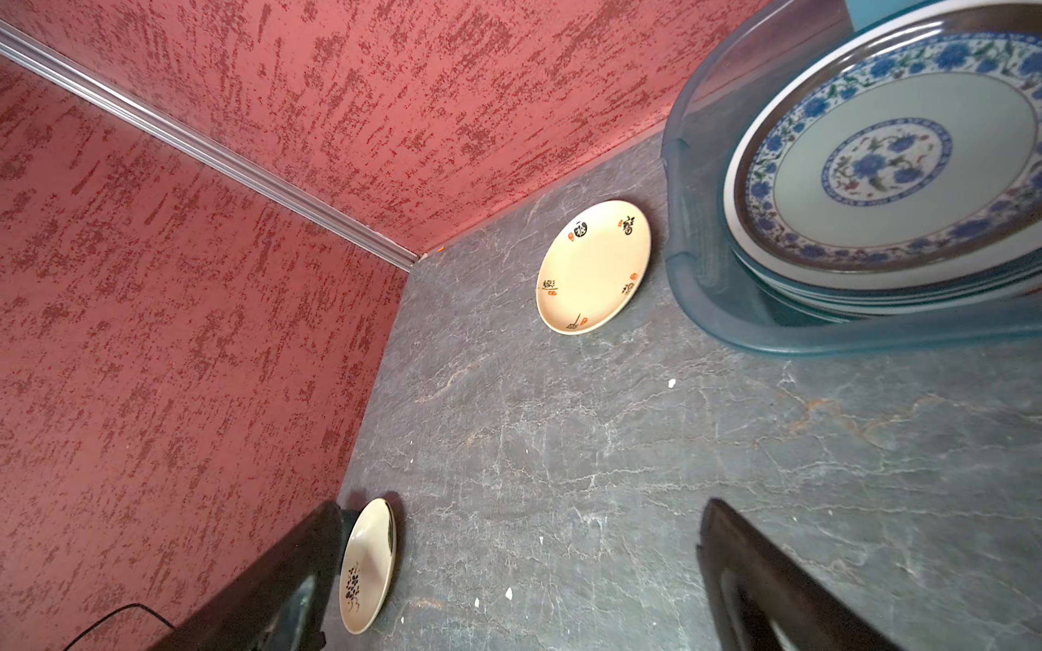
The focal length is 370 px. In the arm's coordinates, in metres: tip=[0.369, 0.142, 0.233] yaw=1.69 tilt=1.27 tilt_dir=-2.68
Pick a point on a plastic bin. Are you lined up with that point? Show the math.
Plastic bin: at (790, 34)
Where the gripper would land if lowered vertically: (780, 570)
Offset right in the image ~ 0.150 m
Offset up in the image ~ 0.293 m
Image right, in the arm's axes = (cos(yaw), sin(yaw)) = (cos(1.69), sin(1.69)) = (-0.119, 0.993)
Image up, in the arm's axes = (-sin(yaw), cos(yaw)) = (-0.993, -0.119)
Move = offset right * image right + offset up * image up = 0.150 * (-0.119, 0.993) + 0.293 * (-0.993, -0.119) = (-0.309, 0.114) m
New position = tip + move = (0.369, 0.142) + (-0.309, 0.114) = (0.060, 0.256) m
Distance to move = sqrt((-0.309)**2 + 0.114**2) = 0.329 m
Lined up (within 0.02 m)? 0.329 >= 0.02, so no
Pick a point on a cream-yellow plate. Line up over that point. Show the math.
Cream-yellow plate: at (595, 263)
Where the gripper would land if lowered vertically: (780, 570)
Offset right in the image ~ -0.074 m
Offset up in the image ~ 0.285 m
Image right, in the arm's axes = (cos(yaw), sin(yaw)) = (cos(1.69), sin(1.69)) = (-0.119, 0.993)
Image up, in the arm's axes = (-sin(yaw), cos(yaw)) = (-0.993, -0.119)
Move = offset right * image right + offset up * image up = -0.074 * (-0.119, 0.993) + 0.285 * (-0.993, -0.119) = (-0.274, -0.107) m
New position = tip + move = (0.369, 0.142) + (-0.274, -0.107) = (0.095, 0.035) m
Distance to move = sqrt((-0.274)**2 + (-0.107)**2) = 0.294 m
Already lined up (within 0.02 m)? 0.294 >= 0.02, so no
